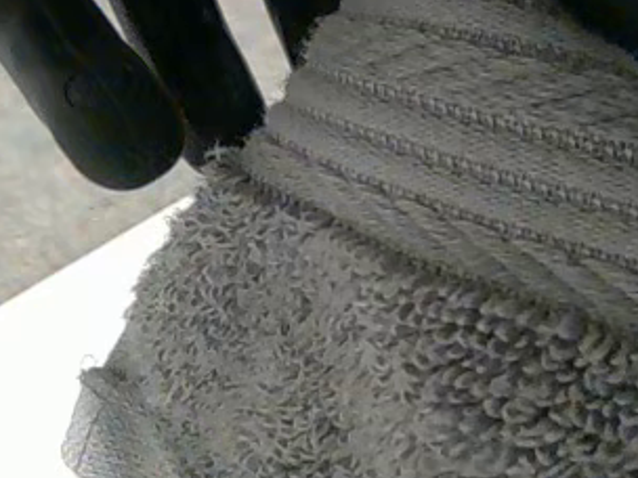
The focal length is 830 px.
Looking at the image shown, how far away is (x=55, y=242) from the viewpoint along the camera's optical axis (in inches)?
26.16

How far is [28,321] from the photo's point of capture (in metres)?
0.596

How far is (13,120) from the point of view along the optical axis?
0.630 meters

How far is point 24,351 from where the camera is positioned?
0.550 m

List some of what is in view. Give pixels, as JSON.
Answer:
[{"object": "towel", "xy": [525, 468]}]

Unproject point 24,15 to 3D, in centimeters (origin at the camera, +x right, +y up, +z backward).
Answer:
(-4.1, 3.1, -11.3)

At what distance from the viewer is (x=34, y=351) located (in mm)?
542

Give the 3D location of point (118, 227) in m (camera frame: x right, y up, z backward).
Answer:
(-0.161, 0.010, -0.673)

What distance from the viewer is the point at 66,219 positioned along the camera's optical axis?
2.171 feet

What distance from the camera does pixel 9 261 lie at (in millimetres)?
660

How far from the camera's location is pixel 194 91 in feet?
0.458
